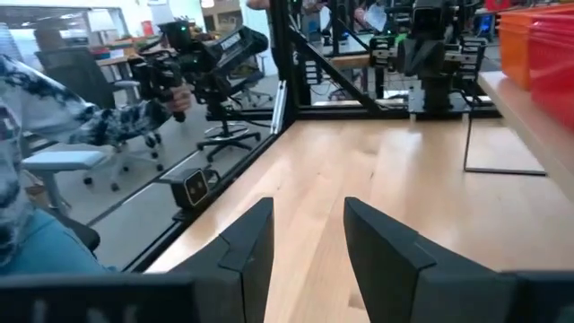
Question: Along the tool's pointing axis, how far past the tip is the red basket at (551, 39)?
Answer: Estimated 5.1 in.

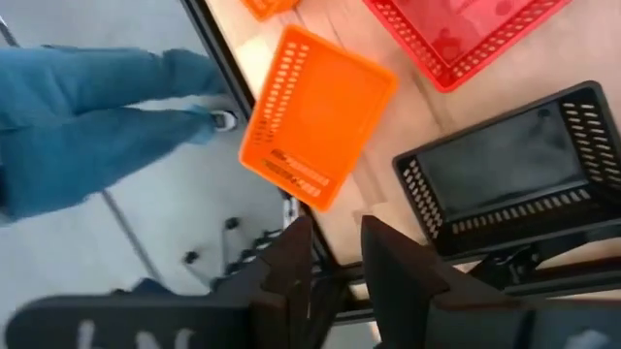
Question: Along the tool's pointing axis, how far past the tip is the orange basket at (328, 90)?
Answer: Estimated 10.1 in.

